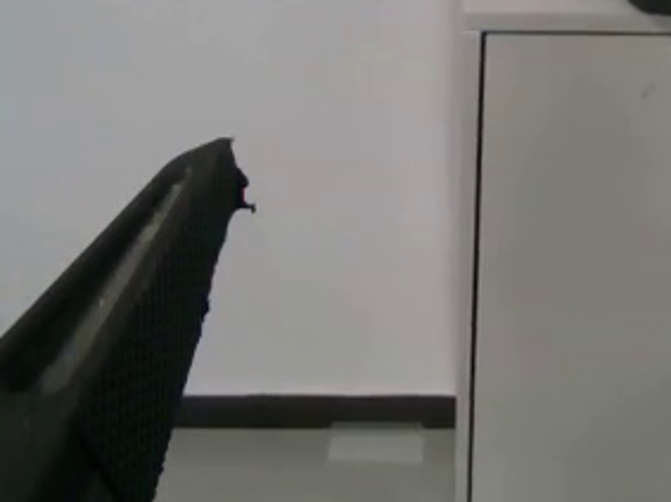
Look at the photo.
1. How far does pixel (420, 294) lie from the point of view of this shot? Give it in mm.
Around 854 mm.
2. If I'm looking through this camera, how far away is pixel (570, 443)? Give it in mm.
Estimated at 578 mm.
3. Pixel (477, 434) vs pixel (603, 147), which is nearer the lens?
Pixel (603, 147), I think.
4. Let me know the depth of pixel (598, 17). Give it in mm.
Around 329 mm.
5. Pixel (98, 290) is how far from the camera? Give it in mm.
About 101 mm from the camera.
6. From this vantage point, how far off is pixel (122, 368)? Give it in mm.
Depth: 94 mm.
